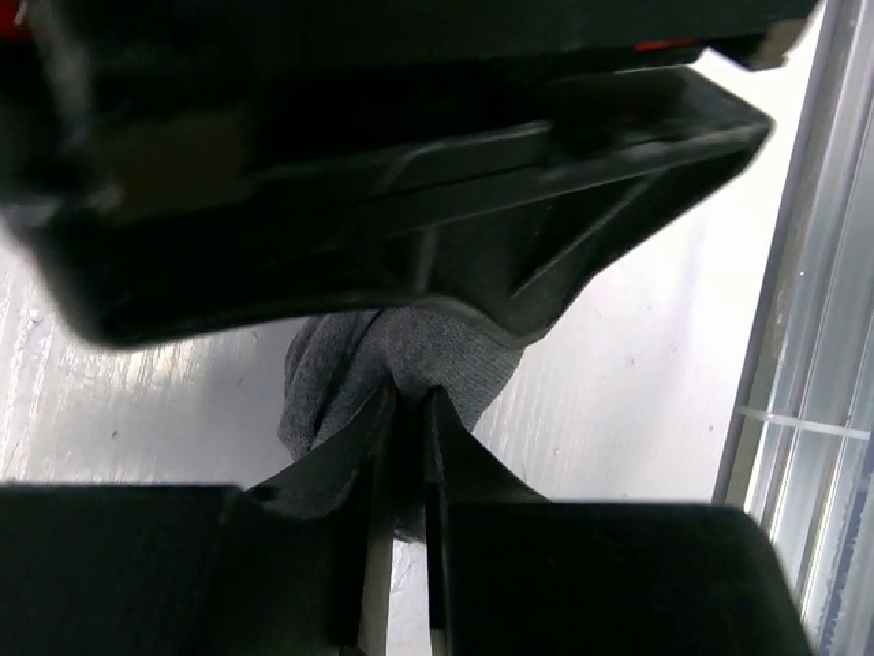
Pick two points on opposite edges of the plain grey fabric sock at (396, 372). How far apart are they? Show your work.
Physical span ≈ 6.7 cm
Opposite edges: (285, 392), (522, 351)
Apparent span = √((522 - 285)² + (392 - 351)²) = 241 px
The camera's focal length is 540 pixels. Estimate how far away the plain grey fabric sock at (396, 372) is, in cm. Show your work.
Depth = focal length × physical span / apparent span = 540 × 6.7 / 241 = 15.0 cm
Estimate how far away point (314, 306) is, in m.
0.07
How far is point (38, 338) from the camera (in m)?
0.14
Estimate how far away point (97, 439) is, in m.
0.14
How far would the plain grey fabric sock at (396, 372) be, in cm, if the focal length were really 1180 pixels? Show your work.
Depth = focal length × physical span / apparent span = 1180 × 6.7 / 241 = 32.8 cm
